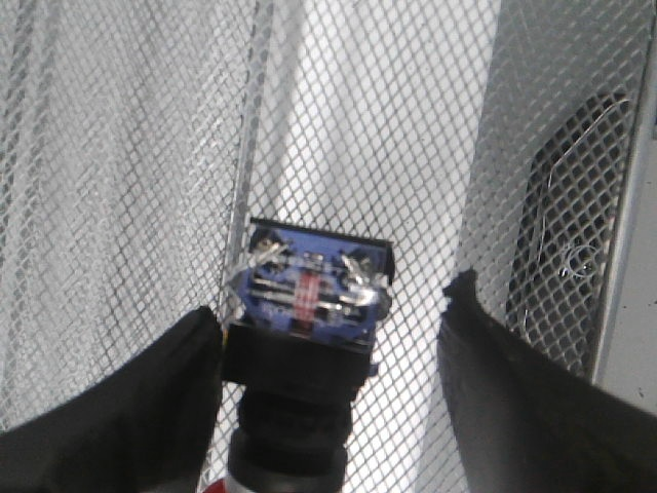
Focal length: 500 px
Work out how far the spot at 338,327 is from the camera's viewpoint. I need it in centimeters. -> approximately 11.4 cm
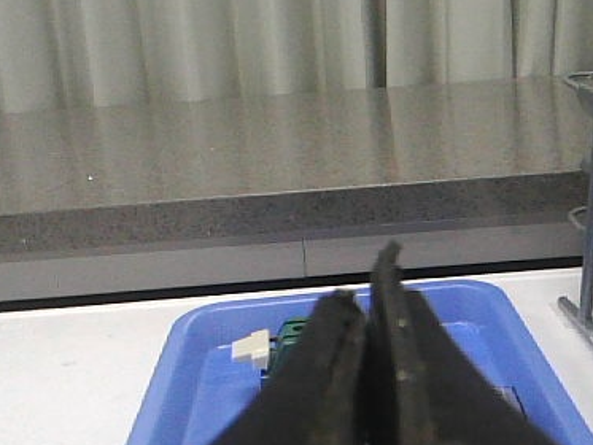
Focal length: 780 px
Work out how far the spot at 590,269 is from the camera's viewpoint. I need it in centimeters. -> approximately 58.8 cm
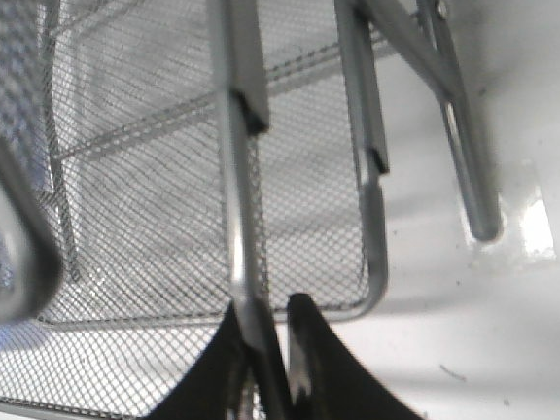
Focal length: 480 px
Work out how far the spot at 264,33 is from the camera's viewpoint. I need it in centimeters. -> approximately 24.8 cm
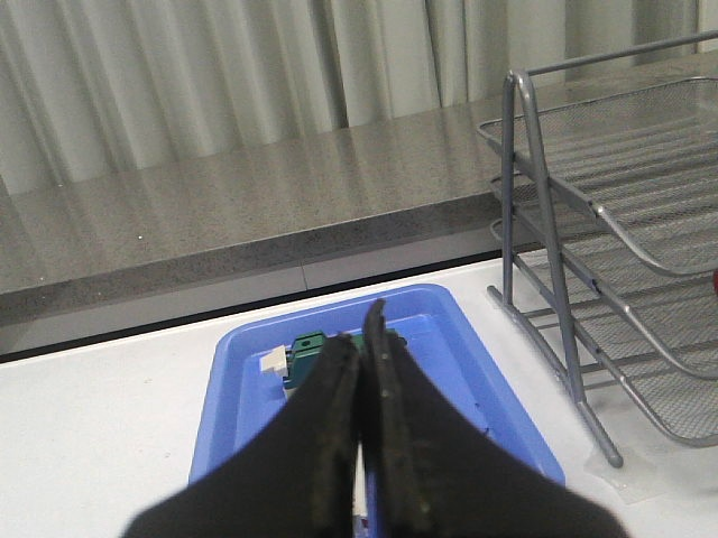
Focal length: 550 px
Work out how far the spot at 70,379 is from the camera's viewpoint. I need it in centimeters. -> approximately 65.4 cm
